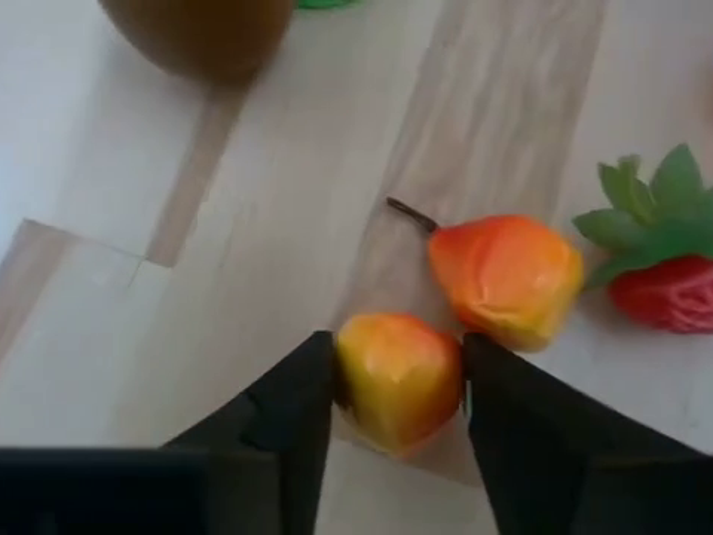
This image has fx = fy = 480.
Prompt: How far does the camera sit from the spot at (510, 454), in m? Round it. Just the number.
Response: 0.08

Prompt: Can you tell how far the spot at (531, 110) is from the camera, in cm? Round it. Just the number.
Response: 14

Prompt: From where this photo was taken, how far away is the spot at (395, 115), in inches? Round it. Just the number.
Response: 5

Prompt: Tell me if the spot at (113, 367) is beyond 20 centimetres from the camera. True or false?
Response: False

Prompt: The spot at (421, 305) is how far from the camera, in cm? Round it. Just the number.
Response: 12

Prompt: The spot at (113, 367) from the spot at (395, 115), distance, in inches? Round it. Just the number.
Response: 4

